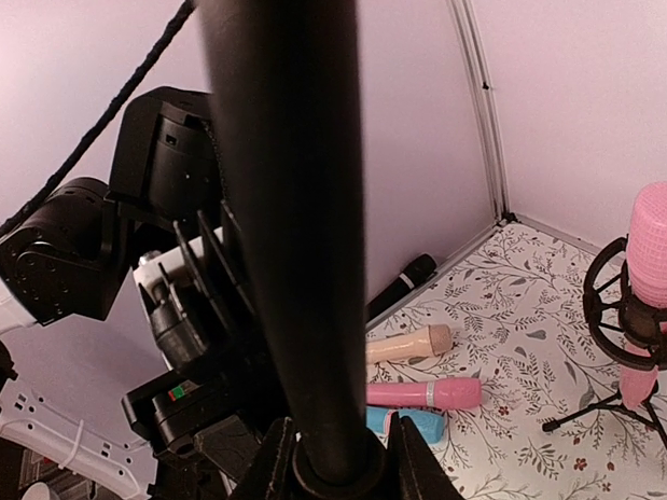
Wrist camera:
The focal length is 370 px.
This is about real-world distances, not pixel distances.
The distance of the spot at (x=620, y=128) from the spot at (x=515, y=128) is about 22 cm.
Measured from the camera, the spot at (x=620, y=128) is 41 cm away.
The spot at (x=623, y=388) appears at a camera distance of 22 cm.
